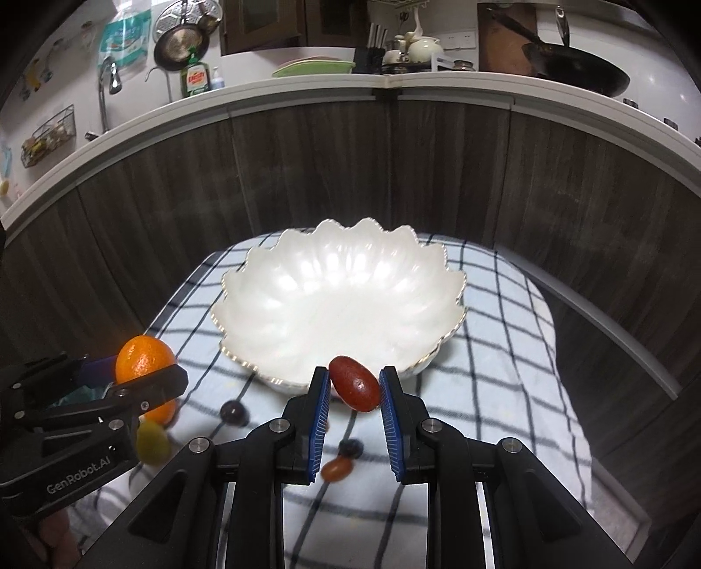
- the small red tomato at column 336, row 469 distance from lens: 18.7 centimetres.
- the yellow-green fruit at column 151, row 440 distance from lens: 17.4 centimetres.
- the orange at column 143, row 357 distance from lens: 11.4 centimetres.
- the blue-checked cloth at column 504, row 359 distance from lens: 26.7 centimetres.
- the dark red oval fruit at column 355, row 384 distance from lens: 10.9 centimetres.
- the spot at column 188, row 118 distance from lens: 39.5 centimetres.
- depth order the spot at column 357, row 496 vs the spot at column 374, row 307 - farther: The spot at column 374, row 307.
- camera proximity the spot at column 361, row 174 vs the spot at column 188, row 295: The spot at column 188, row 295.
